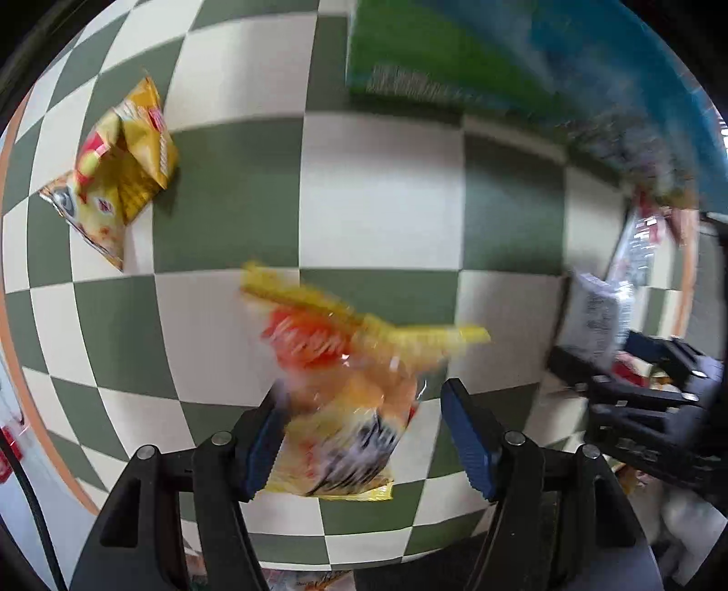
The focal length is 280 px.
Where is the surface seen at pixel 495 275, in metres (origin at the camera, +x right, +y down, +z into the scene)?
(0.061, -0.016, 0.120)

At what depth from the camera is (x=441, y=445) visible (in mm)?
144

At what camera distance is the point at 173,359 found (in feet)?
0.354

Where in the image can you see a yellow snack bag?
(114, 177)

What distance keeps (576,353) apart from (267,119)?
7.47 inches

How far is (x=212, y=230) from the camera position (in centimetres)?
9.7

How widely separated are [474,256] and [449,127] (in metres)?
0.060

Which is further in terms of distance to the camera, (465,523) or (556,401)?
(465,523)

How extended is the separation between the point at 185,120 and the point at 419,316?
0.138 meters

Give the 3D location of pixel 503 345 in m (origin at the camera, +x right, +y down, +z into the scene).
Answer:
(0.071, 0.019, 0.132)

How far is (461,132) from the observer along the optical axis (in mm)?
101

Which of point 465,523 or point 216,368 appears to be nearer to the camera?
point 216,368

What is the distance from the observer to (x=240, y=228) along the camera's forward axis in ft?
0.324

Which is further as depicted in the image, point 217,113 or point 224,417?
point 224,417

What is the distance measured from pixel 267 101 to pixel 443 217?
90 mm

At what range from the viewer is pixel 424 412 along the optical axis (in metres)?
0.136

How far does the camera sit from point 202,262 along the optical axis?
9.9 cm

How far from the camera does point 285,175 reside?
3.80 inches
